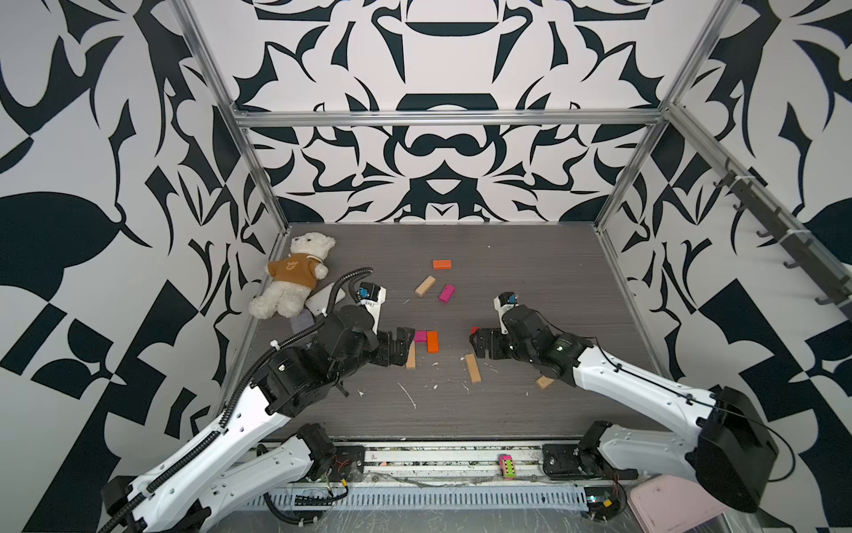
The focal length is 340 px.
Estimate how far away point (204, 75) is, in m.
0.841
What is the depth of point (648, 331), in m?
1.031
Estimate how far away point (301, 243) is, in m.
1.041
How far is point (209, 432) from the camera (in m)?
0.428
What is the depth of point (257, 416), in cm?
43.3
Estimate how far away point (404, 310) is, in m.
1.021
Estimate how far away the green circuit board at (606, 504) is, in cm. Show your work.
Endpoints: (587, 504), (625, 504)
Physical size ≈ 7.7 cm
Size in the image = 625 - 587 = 38 px
Distance from the camera = focal length * physical size / size in the image = 340 * 7.7 / 38 = 68.9 cm
